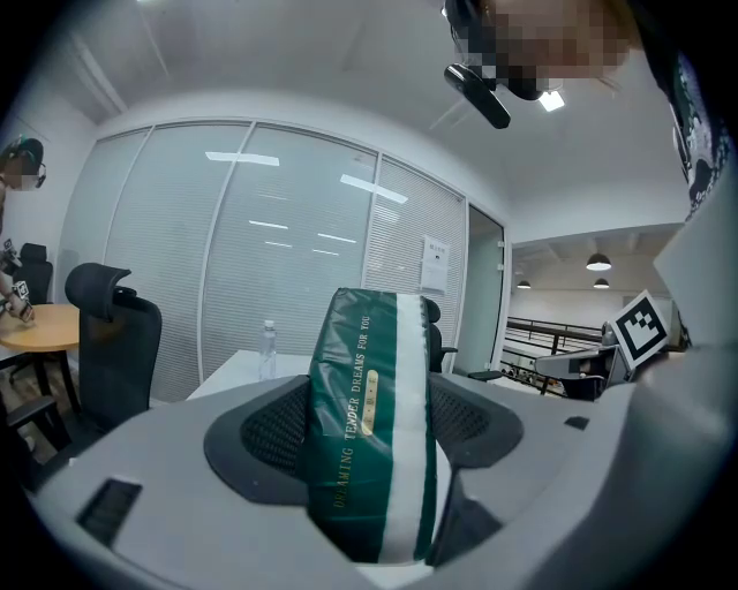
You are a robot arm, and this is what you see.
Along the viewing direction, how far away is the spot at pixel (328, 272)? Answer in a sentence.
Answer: Seen from the camera, the spot at pixel (328, 272) lies at a depth of 1.19 m.
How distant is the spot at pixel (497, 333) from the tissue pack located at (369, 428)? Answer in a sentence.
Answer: The straight-line distance between the tissue pack located at (369, 428) and the spot at pixel (497, 333) is 2.63 m.
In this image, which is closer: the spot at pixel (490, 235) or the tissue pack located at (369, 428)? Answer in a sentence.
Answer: In the comparison between the spot at pixel (490, 235) and the tissue pack located at (369, 428), the closer to the camera is the tissue pack located at (369, 428).
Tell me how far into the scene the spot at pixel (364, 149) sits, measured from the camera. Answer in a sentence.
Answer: From where the picture was taken, the spot at pixel (364, 149) is about 1.27 m away.
